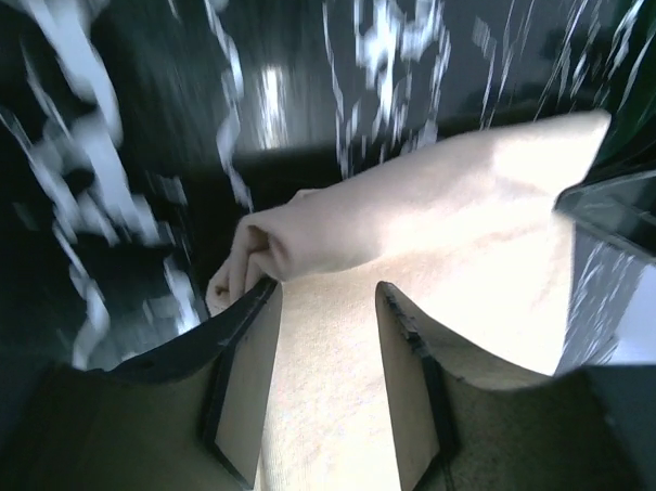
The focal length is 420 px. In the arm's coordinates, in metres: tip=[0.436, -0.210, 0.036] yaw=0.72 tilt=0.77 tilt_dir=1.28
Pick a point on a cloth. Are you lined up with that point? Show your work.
Cloth: at (453, 222)
Going straight down, the gripper lands at: (306, 275)
Error right in the picture ≈ 0.081 m
Error up in the picture ≈ 0.001 m
Picture right, in the arm's axes = (cos(yaw), sin(yaw)) = (cos(0.72), sin(0.72)) = (0.752, 0.659)
Picture up, in the arm's axes = (-sin(yaw), cos(yaw)) = (-0.659, 0.752)
Move = error right × picture right + error up × picture up = 0.081 × (0.752, 0.659) + 0.001 × (-0.659, 0.752) = (0.060, 0.054) m
Goal = tip + move = (0.436, -0.210) + (0.060, 0.054) = (0.496, -0.156) m
Distance to move = √(0.060² + 0.054²) = 0.081 m
Lined up (within 0.02 m)? 0.081 ≥ 0.02, so no
